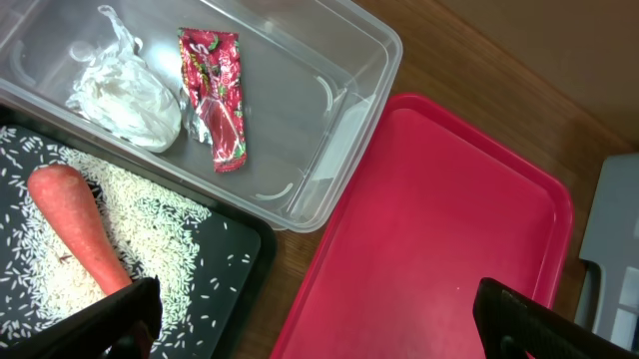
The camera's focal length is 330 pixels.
The object referred to as the red snack wrapper is roughly 5.4 inches long.
The distance between the lens and the red snack wrapper is 12.1 inches.
For the red snack wrapper, the width is 1.9 inches.
From where the picture was taken, the crumpled white tissue is about 10.2 inches away.
